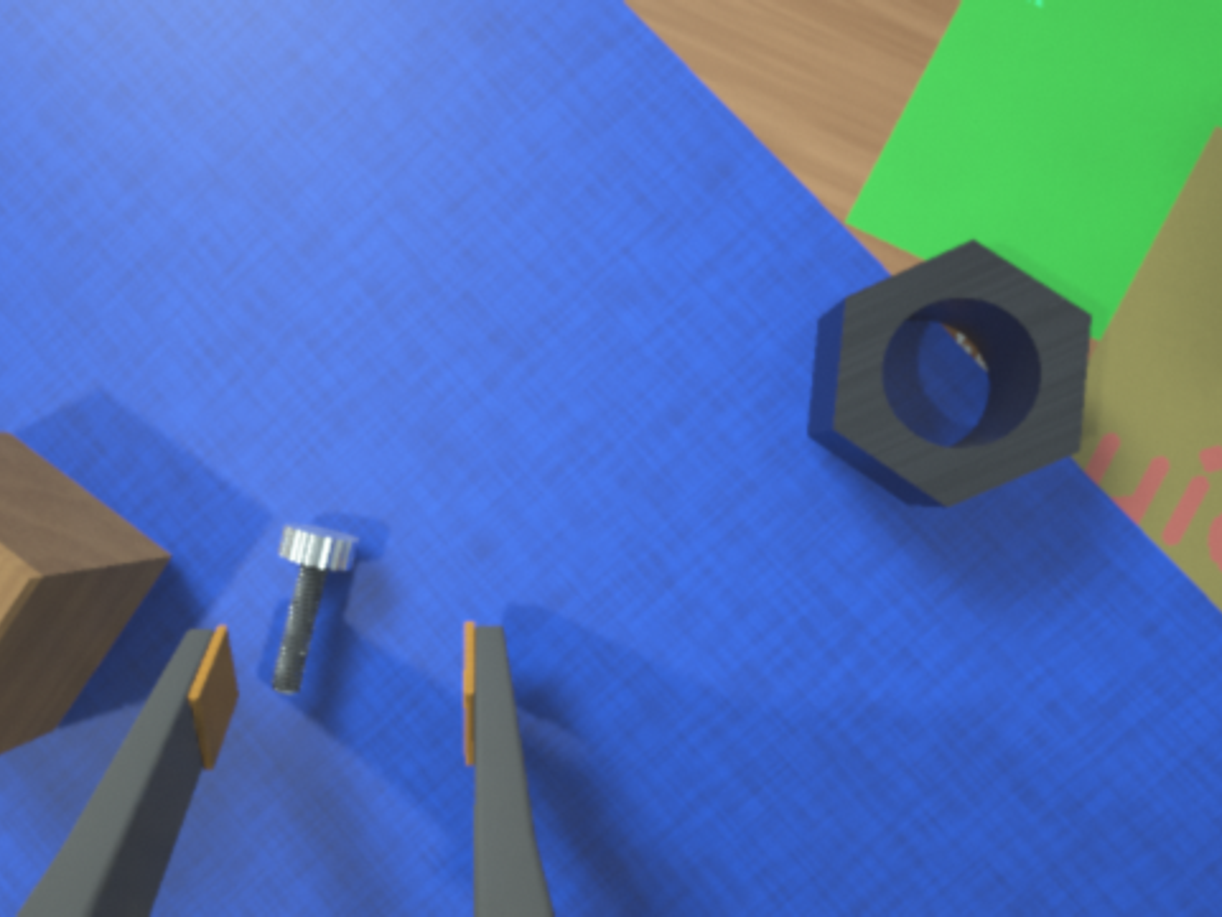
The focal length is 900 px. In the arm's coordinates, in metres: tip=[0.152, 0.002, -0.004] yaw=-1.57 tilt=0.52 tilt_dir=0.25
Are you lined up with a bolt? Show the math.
Bolt: at (304, 604)
Where the gripper would land: (365, 648)
Offset right in the picture ≈ -0.009 m
Offset up in the picture ≈ 0.010 m
Picture right, in the arm's axes = (cos(yaw), sin(yaw)) = (cos(-1.57), sin(-1.57)) = (0.001, -1.000)
Picture up, in the arm's axes = (-sin(yaw), cos(yaw)) = (1.000, 0.001)
Move = offset right * picture right + offset up * picture up = -0.009 * (0.001, -1.000) + 0.010 * (1.000, 0.001) = (0.010, 0.009) m
Goal = tip + move = (0.152, 0.002) + (0.010, 0.009) = (0.162, 0.011) m
Distance to move = sqrt(0.010^2 + 0.009^2) = 0.013 m
Lined up (within 0.02 m)? 0.013 < 0.02, so yes
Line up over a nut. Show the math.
Nut: at (1011, 350)
Where the gripper would land: (365, 648)
Offset right in the picture ≈ 0.118 m
Offset up in the picture ≈ 0.053 m
Picture right, in the arm's axes = (cos(yaw), sin(yaw)) = (cos(-1.57), sin(-1.57)) = (0.001, -1.000)
Picture up, in the arm's axes = (-sin(yaw), cos(yaw)) = (1.000, 0.001)
Move = offset right * picture right + offset up * picture up = 0.118 * (0.001, -1.000) + 0.053 * (1.000, 0.001) = (0.053, -0.118) m
Goal = tip + move = (0.152, 0.002) + (0.053, -0.118) = (0.205, -0.116) m
Distance to move = sqrt(0.053^2 + (-0.118)^2) = 0.129 m
Lined up before the move (within 0.02 m)? 0.129 >= 0.02, so no
